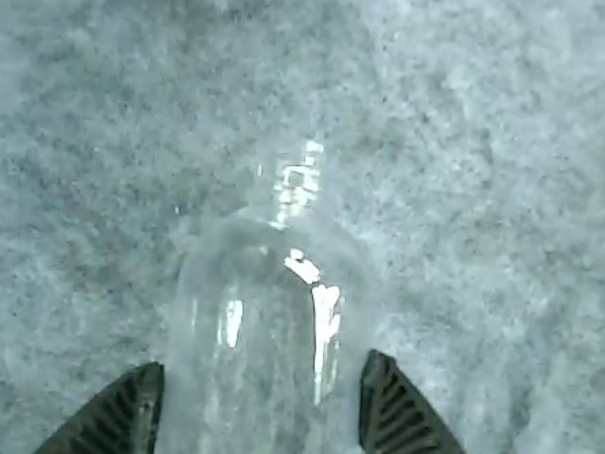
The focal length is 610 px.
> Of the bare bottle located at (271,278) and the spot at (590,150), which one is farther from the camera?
the spot at (590,150)
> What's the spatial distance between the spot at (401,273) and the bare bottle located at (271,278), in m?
approximately 0.034 m
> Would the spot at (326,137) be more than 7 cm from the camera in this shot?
yes
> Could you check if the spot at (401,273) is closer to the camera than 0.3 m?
yes
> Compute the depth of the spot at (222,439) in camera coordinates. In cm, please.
approximately 13.1 cm
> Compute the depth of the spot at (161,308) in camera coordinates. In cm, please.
approximately 14.1 cm
